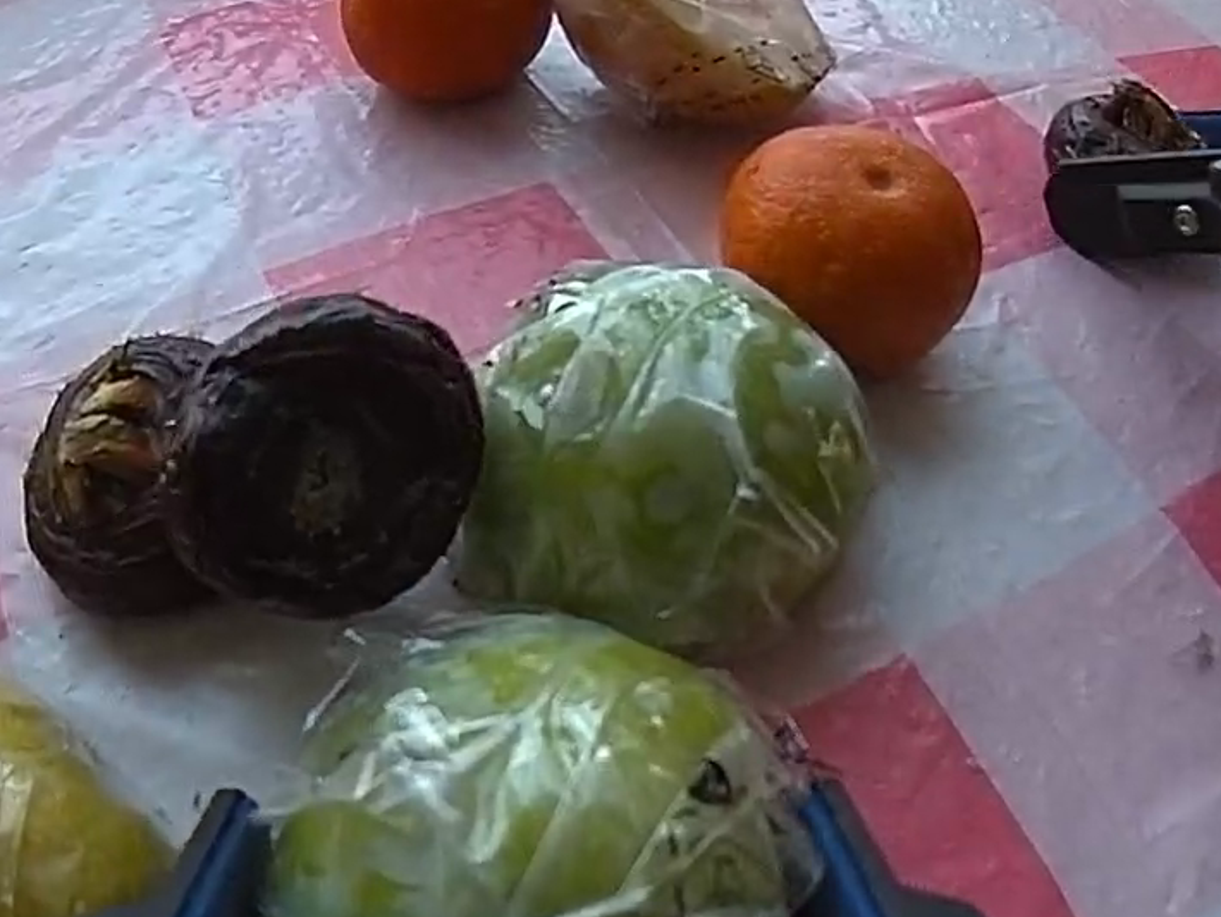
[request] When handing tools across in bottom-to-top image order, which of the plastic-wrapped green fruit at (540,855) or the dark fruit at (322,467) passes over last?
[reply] the dark fruit
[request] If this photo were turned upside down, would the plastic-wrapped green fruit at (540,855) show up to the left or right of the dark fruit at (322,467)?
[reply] left
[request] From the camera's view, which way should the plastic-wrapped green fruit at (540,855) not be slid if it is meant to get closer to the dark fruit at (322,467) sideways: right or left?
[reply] right
